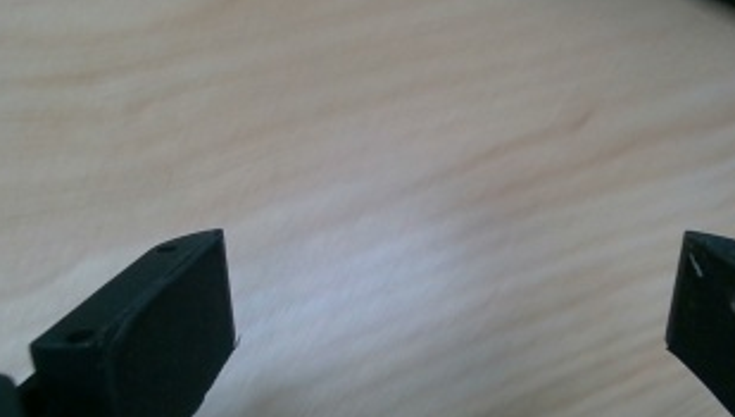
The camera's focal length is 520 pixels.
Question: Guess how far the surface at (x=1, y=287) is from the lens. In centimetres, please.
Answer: around 12.6 cm

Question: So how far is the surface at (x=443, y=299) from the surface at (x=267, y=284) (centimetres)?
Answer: around 4.4 cm

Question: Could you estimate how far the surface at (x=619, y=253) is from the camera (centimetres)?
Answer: around 14.0 cm

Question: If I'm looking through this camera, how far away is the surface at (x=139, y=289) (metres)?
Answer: around 0.073 m

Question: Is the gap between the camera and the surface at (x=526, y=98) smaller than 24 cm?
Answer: yes

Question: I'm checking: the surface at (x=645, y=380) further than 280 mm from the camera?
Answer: no

